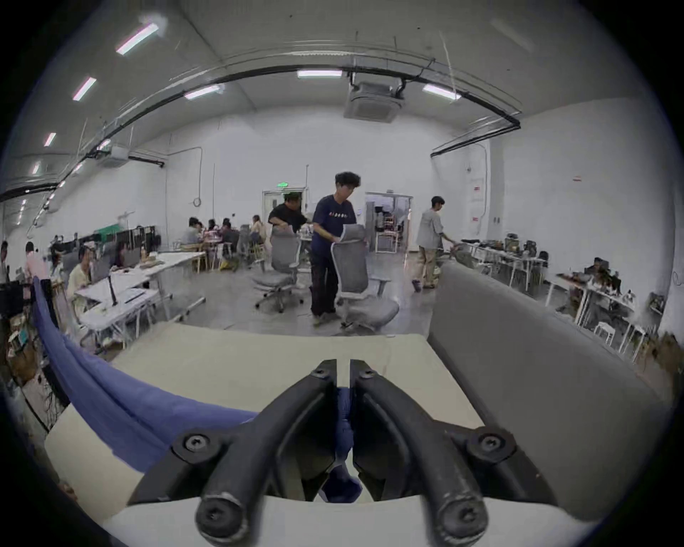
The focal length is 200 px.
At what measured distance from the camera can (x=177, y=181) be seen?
5.623 metres

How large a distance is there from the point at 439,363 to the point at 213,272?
477.5 cm

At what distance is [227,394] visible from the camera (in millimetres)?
701

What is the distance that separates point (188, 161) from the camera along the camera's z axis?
5.480m

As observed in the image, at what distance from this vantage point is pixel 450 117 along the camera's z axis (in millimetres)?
5208

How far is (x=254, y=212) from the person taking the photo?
20.828ft

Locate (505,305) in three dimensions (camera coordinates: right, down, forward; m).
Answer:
(0.600, 0.115, 0.581)

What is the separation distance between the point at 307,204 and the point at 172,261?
5.131m

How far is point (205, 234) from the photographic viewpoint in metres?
4.313

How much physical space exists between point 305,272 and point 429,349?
11.649 feet

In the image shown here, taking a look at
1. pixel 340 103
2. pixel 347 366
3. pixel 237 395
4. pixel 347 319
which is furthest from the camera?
pixel 340 103

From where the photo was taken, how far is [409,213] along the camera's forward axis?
6.748 metres

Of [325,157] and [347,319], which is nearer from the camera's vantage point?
[347,319]

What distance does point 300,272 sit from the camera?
14.224 feet

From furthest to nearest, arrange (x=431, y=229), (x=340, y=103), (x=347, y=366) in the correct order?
(x=340, y=103) → (x=431, y=229) → (x=347, y=366)

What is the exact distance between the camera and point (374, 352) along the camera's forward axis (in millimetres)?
1082

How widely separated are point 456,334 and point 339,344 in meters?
0.659

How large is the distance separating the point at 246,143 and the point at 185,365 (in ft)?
24.366

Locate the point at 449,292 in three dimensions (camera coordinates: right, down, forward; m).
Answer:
(0.582, 0.100, 0.992)

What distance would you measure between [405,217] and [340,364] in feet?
22.405

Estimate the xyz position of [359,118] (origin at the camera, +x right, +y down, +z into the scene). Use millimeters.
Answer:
(354, -3108, 3264)

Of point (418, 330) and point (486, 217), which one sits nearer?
point (418, 330)

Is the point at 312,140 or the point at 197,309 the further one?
the point at 312,140
